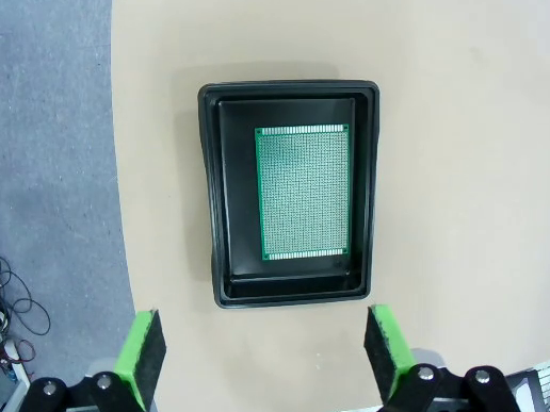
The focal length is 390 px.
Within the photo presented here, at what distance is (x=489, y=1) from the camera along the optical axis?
0.962ft

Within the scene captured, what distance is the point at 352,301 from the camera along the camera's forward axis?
0.373m

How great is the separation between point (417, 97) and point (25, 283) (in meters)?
1.501

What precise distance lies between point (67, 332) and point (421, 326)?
1423mm

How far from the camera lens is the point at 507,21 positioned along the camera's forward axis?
30.0 centimetres

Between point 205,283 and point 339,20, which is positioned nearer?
point 339,20

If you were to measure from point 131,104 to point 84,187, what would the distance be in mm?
1013

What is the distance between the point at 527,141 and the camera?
0.339 m

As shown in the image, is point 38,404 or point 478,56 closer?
point 38,404

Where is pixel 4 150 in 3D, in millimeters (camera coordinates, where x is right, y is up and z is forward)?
(-939, 189, 1100)

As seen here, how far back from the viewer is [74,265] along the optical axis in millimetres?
1254

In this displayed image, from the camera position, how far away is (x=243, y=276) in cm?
34.9

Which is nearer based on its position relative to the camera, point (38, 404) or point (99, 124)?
point (38, 404)

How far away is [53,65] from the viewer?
1037mm

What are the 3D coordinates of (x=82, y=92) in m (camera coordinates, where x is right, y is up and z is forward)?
(-0.606, 0.359, 1.075)

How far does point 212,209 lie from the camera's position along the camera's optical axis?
0.967ft

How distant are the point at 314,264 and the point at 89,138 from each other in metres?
1.034

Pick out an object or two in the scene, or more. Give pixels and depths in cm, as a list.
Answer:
- flat BCB (302, 193): 33.0 cm
